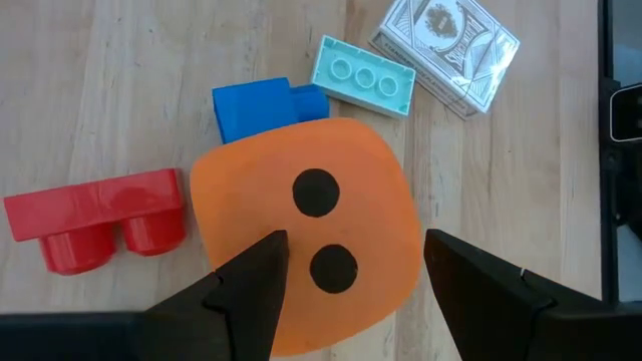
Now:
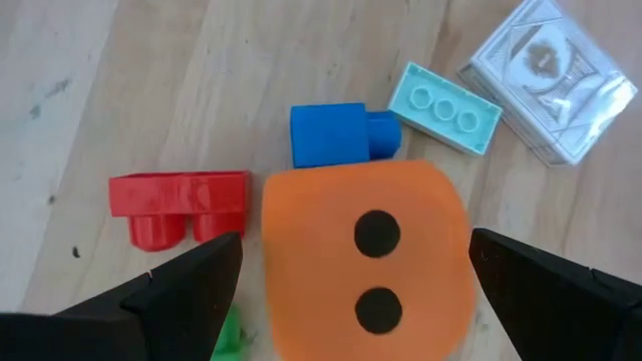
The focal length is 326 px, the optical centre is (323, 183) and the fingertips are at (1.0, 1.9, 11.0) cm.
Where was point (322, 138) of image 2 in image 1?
[250, 116]
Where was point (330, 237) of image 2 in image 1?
[269, 203]
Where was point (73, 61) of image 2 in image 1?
out of view
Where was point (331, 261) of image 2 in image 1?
[275, 227]
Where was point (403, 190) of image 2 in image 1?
[338, 143]
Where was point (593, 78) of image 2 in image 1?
[485, 35]
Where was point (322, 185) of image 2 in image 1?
[254, 151]
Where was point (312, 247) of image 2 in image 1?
[253, 217]
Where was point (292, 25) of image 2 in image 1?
[198, 8]
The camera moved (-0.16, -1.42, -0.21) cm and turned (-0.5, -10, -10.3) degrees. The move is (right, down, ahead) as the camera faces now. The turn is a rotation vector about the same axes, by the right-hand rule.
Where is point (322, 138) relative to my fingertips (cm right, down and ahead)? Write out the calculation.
Match in image 1: (250, 116)
Lens distortion: small
With the camera's turn undone = (250, 116) rotated by (0.5, 10, 10.3) degrees = (321, 108)
Parallax in y = 108 - 138 = -30 px
Pixels from centre = 108 - 183 = -75 px
Depth = (focal length · move down - pixels from centre · move ahead) / parallax = (326 · (-1.42) - (-75) · (-0.21)) / (-30) = (-462.92 - 15.75) / (-30) = -478.67 / (-30) = 16.0 cm
Right of the camera = (x - centre x) · depth / focal length = (322 - 323) · 16.0 / 326 = 0.0 cm
Down from the camera = (y - centre y) · depth / focal length = (138 - 183) · 16.0 / 326 = -2.2 cm
From the fingertips = (right, down, depth) - fingertips = (0.0, -2.2, 16.0) - (1.0, 1.9, 11.0) = (-1.0, -4.1, 5.0) cm
If I closed now, would that point be between the fingertips? no
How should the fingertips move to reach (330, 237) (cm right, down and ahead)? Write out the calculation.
Match in image 1: (269, 203)
Lens distortion: small
With the camera's turn undone = (269, 203) rotated by (0.5, 10, 10.3) degrees = (324, 195)
Parallax in y = 195 - 237 = -42 px
Pixels from centre = 195 - 183 = 12 px
Depth = (focal length · move down - pixels from centre · move ahead) / parallax = (326 · (-1.42) - 12 · (-0.21)) / (-42) = (-462.92 - (-2.52)) / (-42) = -460.4 / (-42) = 11.0 cm
Right of the camera = (x - centre x) · depth / focal length = (330 - 323) · 11.0 / 326 = 0.2 cm
Down from the camera = (y - centre y) · depth / focal length = (237 - 183) · 11.0 / 326 = 1.8 cm
From the fingertips = (right, down, depth) - fingertips = (0.2, 1.8, 11.0) - (1.0, 1.9, 11.0) = (-0.8, -0.1, 0.0) cm
If I closed now, would that point be between the fingertips? yes
